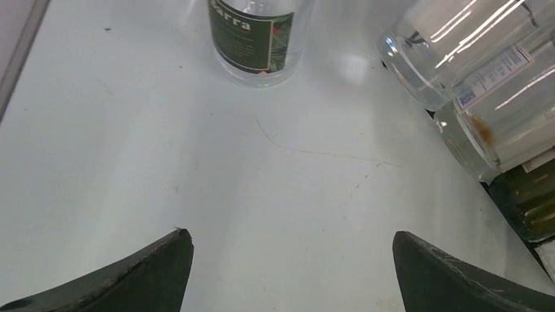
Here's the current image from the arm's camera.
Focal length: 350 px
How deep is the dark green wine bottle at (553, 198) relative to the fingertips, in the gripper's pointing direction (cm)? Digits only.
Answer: 11.3
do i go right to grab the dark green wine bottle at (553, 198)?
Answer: yes
